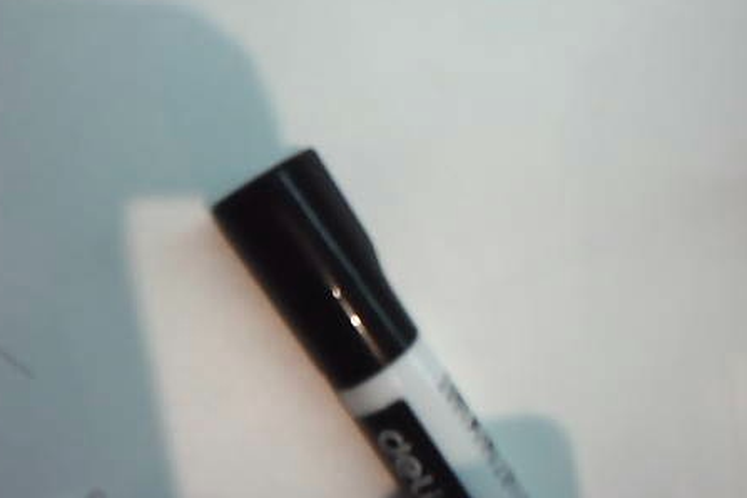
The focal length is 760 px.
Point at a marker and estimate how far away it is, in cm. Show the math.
Pixel: (380, 411)
Endpoints: (379, 455), (463, 401)
Size in pixels = sqrt((463 - 379)**2 + (455 - 401)**2) = 100 px
Physical size ~ 1.4 cm
Distance from the camera = focal length * physical size / size in pixels = 760 * 1.4 / 100 = 10.6 cm
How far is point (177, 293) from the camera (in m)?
0.109
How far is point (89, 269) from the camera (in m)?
0.105
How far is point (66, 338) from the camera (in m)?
0.104
